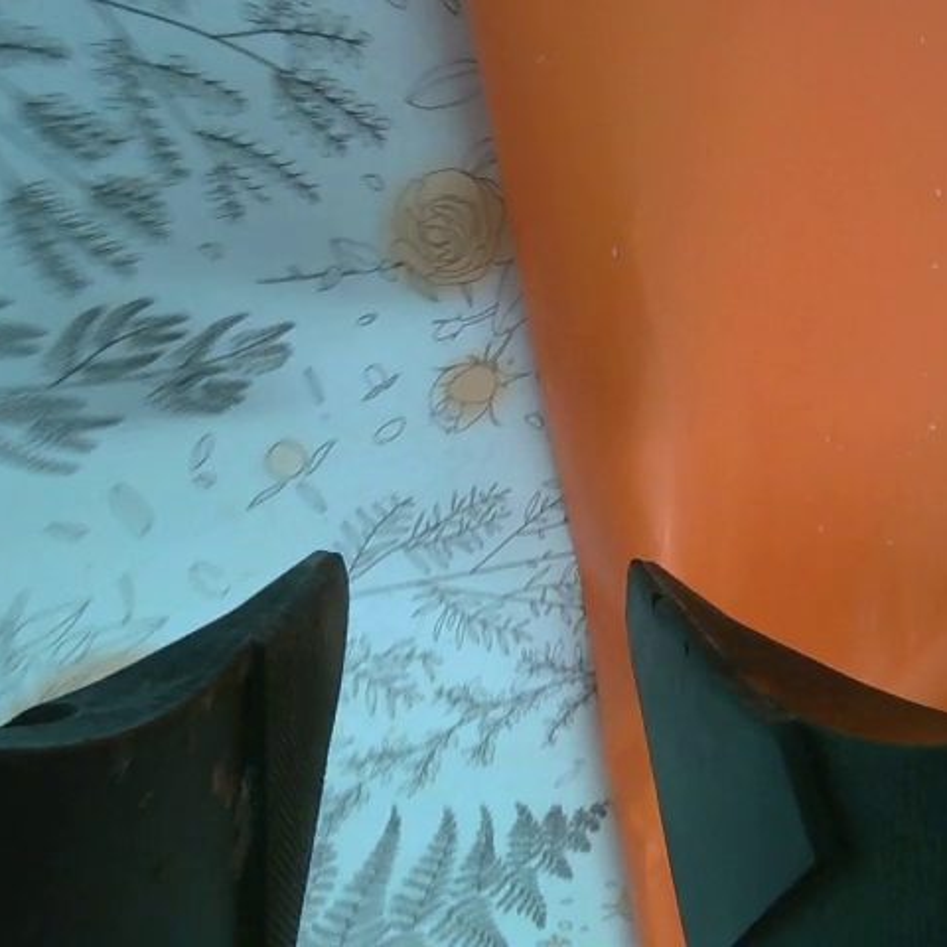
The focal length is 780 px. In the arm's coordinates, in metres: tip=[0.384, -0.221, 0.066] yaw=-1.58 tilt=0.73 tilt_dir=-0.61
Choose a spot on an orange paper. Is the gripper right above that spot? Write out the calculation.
Orange paper: at (815, 227)
Going straight down, the gripper lands at: (393, 497)
Gap right in the picture ≈ 0.114 m
Gap up in the picture ≈ 0.065 m
Picture right, in the arm's axes = (cos(yaw), sin(yaw)) = (cos(-1.58), sin(-1.58)) = (-0.009, -1.000)
Picture up, in the arm's axes = (-sin(yaw), cos(yaw)) = (1.000, -0.009)
Move = gap right × picture right + gap up × picture up = 0.114 × (-0.009, -1.000) + 0.065 × (1.000, -0.009) = (0.064, -0.115) m
Target = tip + move = (0.384, -0.221) + (0.064, -0.115) = (0.448, -0.336) m
Distance to move = √(0.064² + (-0.115)²) = 0.132 m
Lined up (within 0.02 m)? 0.132 ≥ 0.02, so no
